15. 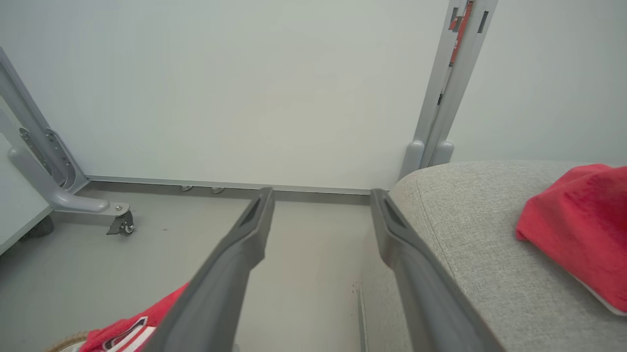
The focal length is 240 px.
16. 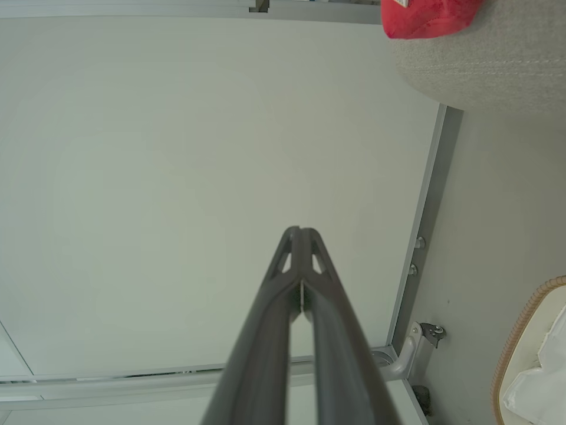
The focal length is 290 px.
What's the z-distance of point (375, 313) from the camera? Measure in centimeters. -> 93.7cm.
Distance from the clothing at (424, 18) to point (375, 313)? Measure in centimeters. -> 90.0cm.
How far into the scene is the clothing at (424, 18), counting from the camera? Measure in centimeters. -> 19.8cm.
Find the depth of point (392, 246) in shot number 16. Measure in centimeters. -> 82.2cm.
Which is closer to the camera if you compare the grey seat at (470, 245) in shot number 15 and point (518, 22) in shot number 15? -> The grey seat at (470, 245) in shot number 15.
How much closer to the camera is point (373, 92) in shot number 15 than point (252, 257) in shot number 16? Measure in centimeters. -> 29.1cm.
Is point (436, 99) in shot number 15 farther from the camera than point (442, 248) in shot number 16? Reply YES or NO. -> NO.
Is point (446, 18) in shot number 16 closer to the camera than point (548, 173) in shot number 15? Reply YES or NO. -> YES.
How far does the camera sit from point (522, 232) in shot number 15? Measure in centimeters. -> 19.3cm.
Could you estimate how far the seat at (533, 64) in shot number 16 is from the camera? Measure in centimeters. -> 17.0cm.
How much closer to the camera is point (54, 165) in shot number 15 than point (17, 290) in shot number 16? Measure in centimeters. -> 12.8cm.
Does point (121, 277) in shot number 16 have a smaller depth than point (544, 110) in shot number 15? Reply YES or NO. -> NO.
